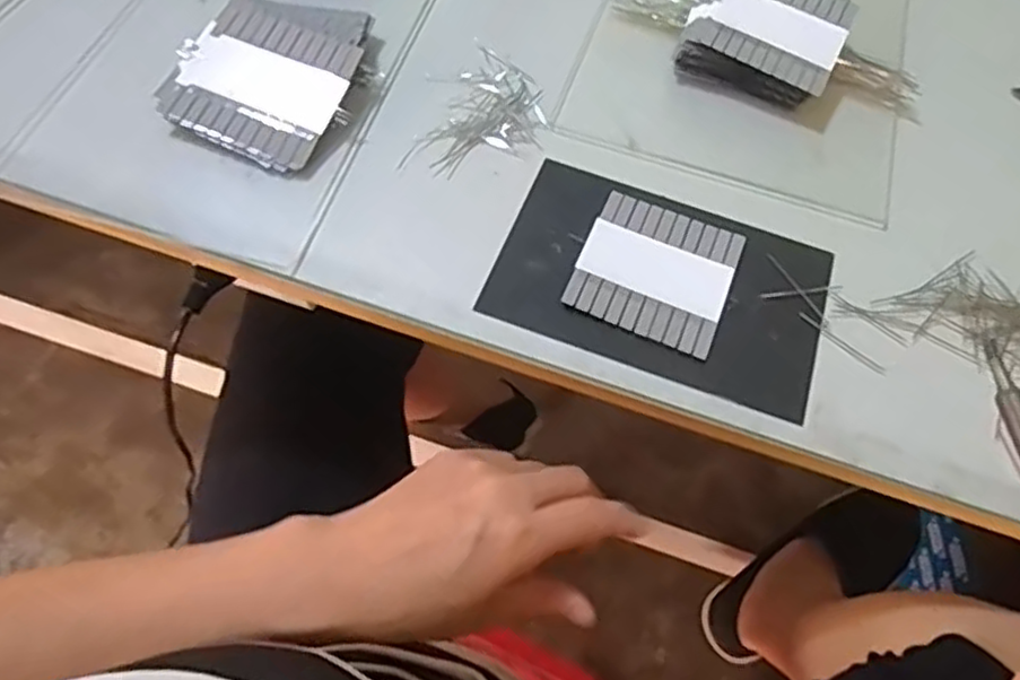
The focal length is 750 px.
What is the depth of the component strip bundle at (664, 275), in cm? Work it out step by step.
Edges: (583, 244), (727, 300)
Actual span ≈ 8.2 cm
Apparent span = √((727 - 583)² + (300 - 244)²) = 155 px
Depth = focal length × actual span / apparent span = 750 × 8.2 / 155 = 39.7 cm
